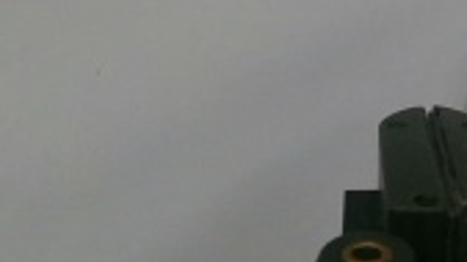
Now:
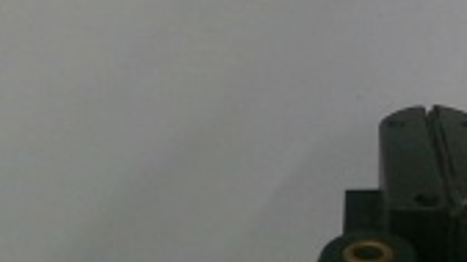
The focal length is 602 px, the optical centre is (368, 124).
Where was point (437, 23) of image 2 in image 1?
out of view
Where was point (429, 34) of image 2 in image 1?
out of view
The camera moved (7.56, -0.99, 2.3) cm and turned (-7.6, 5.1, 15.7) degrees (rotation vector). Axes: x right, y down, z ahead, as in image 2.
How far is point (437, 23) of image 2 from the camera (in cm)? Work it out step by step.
Same point in image 1: out of view, so can't triangulate
Depth by eye: about 12.7 cm
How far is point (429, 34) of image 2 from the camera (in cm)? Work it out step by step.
Same point in image 1: out of view, so can't triangulate
Depth by eye: about 12.6 cm
